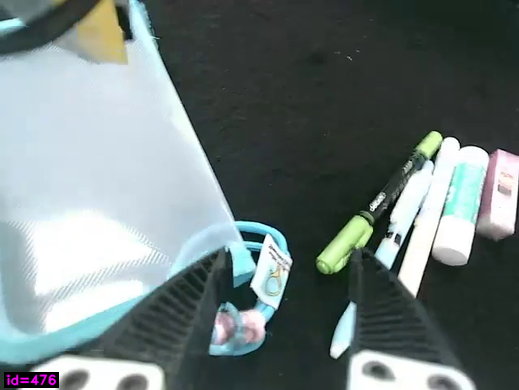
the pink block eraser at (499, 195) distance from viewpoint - 10.0 inches
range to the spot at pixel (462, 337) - 8.4 inches
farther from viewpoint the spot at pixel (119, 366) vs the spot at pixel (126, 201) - The spot at pixel (126, 201)
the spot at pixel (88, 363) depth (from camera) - 2.9 inches
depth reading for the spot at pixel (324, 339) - 8.4 inches
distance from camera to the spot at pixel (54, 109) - 8.9 inches
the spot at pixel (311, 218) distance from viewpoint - 9.7 inches
